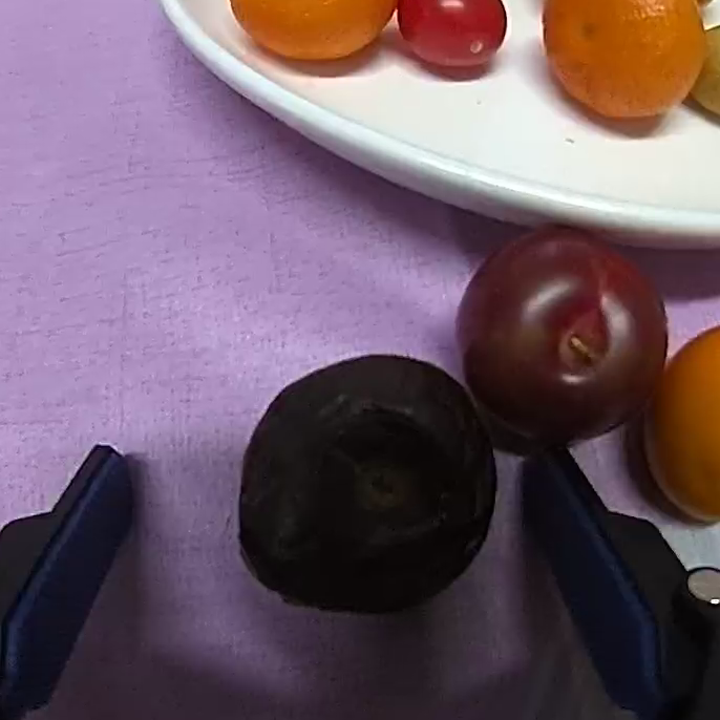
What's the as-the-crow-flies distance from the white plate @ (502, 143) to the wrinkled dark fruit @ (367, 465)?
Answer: around 9.1 cm
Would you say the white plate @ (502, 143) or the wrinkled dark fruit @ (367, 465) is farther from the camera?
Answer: the white plate
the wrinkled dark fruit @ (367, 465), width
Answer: around 4.2 cm
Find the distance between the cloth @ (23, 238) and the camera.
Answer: around 15.2 cm
